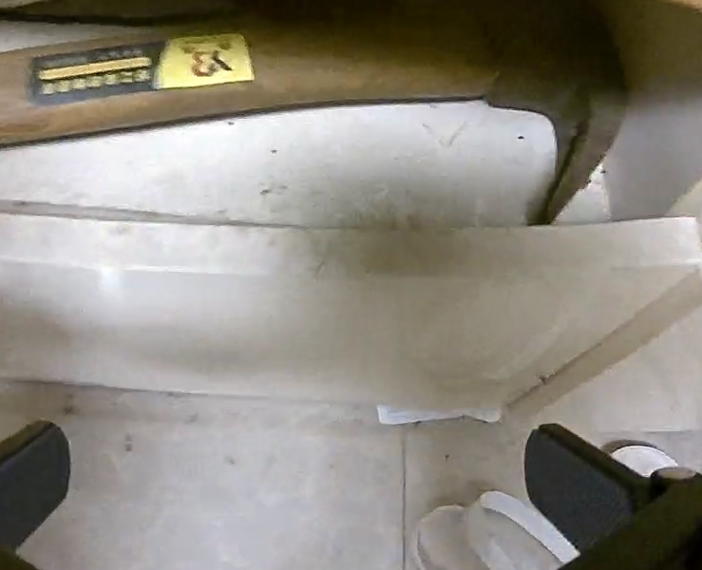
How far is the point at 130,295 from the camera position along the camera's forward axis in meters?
0.206

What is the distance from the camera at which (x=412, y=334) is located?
0.774 feet

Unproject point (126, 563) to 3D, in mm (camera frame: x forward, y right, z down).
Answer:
(322, -110, 141)

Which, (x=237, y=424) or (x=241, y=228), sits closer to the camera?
(x=241, y=228)

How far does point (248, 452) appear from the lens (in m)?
0.358

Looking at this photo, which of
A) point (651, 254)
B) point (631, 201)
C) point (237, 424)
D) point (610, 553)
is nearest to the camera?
point (610, 553)

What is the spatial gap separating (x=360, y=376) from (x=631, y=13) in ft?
0.551

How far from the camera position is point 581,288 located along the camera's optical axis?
202 millimetres

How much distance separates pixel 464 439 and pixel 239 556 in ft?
0.449

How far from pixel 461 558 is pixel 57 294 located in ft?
0.830

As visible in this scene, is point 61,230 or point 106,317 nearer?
point 61,230

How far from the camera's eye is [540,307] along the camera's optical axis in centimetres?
21.3

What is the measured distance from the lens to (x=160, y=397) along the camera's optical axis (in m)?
0.359

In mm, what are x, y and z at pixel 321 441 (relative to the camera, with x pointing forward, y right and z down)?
(368, -15, 83)

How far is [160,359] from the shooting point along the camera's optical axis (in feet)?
0.849

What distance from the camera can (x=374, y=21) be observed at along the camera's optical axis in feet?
0.698

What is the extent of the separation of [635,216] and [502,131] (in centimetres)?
5.3

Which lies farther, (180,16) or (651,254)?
(180,16)

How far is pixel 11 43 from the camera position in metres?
0.210

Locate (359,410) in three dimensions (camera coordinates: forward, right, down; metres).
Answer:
(0.379, 0.005, 0.068)

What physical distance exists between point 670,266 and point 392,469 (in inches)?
8.63

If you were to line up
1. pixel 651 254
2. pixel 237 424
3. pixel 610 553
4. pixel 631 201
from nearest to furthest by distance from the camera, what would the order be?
pixel 610 553 → pixel 651 254 → pixel 631 201 → pixel 237 424

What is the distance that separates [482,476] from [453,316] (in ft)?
0.608
